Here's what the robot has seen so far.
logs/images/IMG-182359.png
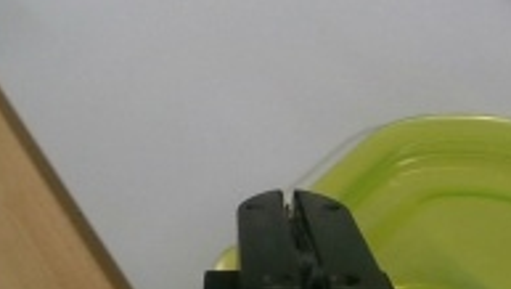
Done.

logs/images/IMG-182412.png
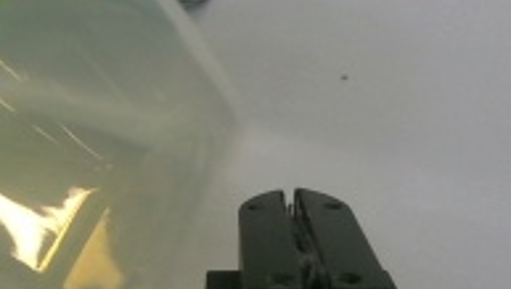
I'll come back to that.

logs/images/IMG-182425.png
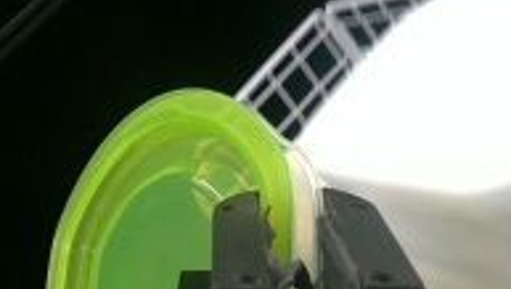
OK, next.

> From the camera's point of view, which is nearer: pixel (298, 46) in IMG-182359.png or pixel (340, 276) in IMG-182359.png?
Pixel (340, 276) in IMG-182359.png is closest.
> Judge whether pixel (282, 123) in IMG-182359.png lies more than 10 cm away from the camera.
yep
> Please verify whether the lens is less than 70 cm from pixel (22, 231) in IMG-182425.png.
nope
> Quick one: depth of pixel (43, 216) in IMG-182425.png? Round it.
Estimated at 114 cm.
